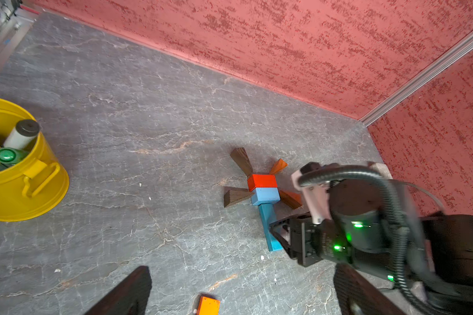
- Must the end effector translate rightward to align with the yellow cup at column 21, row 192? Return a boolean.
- False
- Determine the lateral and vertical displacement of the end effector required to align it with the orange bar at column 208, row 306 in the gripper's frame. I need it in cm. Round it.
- Left by 5 centimetres, down by 21 centimetres
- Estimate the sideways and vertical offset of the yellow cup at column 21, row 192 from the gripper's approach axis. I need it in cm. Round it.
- Left by 24 centimetres, down by 3 centimetres
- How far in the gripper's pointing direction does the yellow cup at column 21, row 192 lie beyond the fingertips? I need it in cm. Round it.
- 11 centimetres
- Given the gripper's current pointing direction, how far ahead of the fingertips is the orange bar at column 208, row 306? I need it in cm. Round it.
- 10 centimetres
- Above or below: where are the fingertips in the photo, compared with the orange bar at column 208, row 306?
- Above
